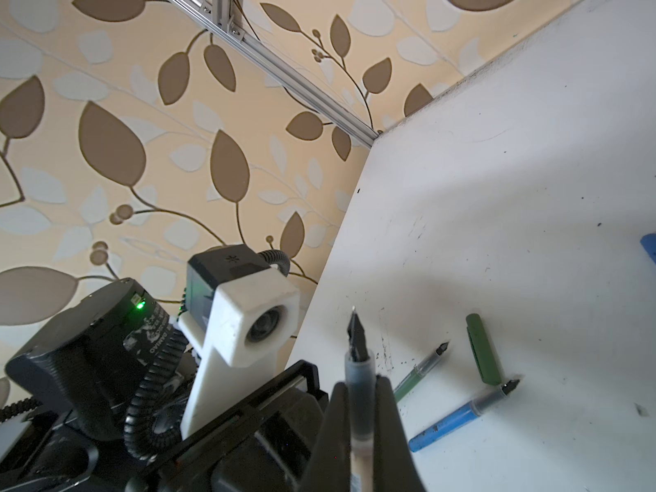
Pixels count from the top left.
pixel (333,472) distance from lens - 6 centimetres
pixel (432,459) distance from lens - 24 centimetres
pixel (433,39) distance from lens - 44 centimetres
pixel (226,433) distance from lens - 14 centimetres
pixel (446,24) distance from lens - 41 centimetres
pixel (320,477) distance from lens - 6 centimetres
